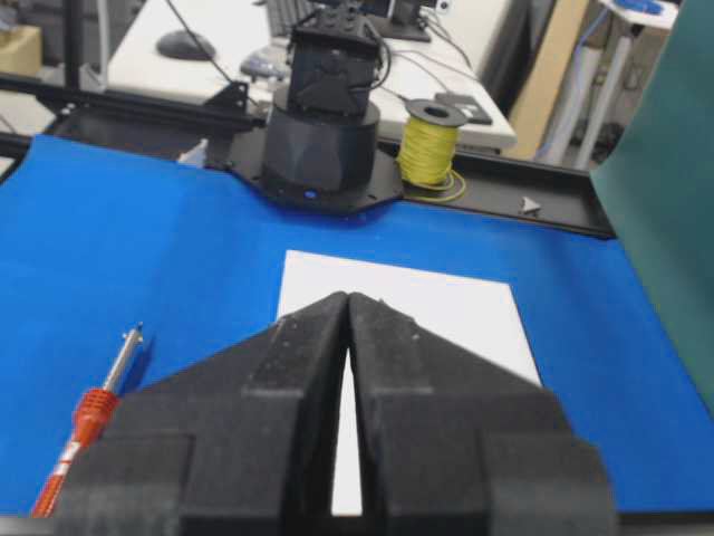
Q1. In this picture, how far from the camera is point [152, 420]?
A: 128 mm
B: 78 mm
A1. B

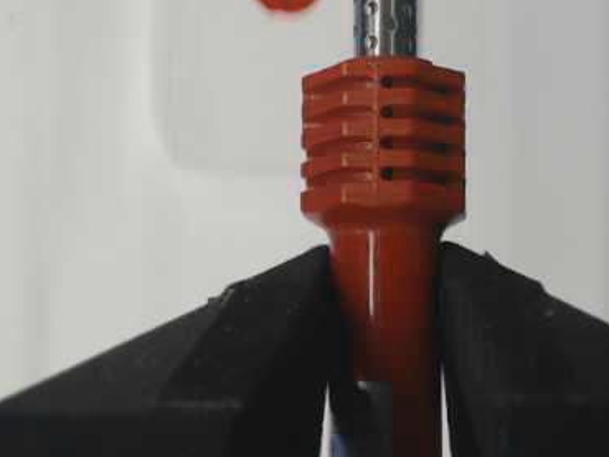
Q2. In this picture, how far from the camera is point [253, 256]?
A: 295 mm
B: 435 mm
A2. A

